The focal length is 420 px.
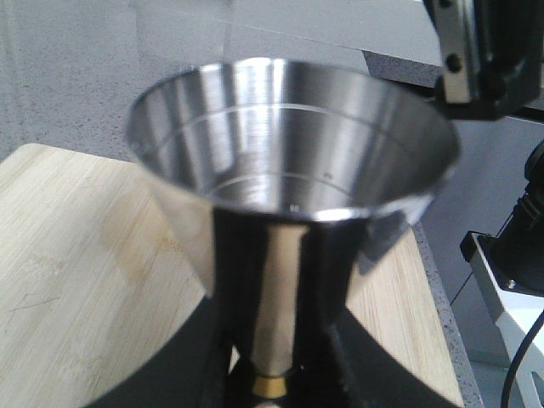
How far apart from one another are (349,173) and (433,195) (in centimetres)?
4.9

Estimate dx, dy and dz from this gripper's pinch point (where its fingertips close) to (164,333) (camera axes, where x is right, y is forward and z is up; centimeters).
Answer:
(-5.0, 8.0, -3.5)

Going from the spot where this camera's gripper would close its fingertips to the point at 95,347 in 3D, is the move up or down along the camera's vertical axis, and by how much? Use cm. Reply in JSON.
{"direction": "down", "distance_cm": 3.7}

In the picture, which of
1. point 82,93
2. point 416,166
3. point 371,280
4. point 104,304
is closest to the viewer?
point 416,166

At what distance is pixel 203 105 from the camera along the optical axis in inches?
4.04

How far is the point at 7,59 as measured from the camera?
433 millimetres

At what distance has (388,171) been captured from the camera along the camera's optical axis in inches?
4.07

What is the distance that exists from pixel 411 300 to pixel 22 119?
0.33 meters

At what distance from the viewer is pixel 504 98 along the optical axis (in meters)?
0.10

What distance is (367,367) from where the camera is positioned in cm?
6.6

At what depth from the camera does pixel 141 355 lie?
0.611 feet

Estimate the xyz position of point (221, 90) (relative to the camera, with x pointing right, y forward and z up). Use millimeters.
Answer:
(-13, 105, 24)

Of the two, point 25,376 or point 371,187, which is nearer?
point 371,187

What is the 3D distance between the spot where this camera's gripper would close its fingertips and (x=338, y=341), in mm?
43

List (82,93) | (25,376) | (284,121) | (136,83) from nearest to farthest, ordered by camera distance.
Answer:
(284,121)
(25,376)
(82,93)
(136,83)

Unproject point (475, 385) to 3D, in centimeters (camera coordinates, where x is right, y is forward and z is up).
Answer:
(10.8, 22.5, -10.6)

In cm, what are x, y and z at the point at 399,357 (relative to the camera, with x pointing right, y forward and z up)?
(6.4, 21.2, -8.5)

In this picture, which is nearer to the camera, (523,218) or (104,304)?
(104,304)

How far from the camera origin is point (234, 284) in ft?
0.22

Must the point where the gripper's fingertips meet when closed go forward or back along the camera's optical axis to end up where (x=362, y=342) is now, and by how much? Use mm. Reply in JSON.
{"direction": "back", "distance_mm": 42}

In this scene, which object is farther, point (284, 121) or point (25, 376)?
point (25, 376)

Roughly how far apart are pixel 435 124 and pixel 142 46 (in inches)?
20.21

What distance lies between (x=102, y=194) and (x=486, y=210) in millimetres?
823

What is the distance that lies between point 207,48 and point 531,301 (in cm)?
48.1

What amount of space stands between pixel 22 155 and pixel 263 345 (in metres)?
0.27

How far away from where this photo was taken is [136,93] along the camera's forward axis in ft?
1.40

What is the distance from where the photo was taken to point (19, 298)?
0.20 meters
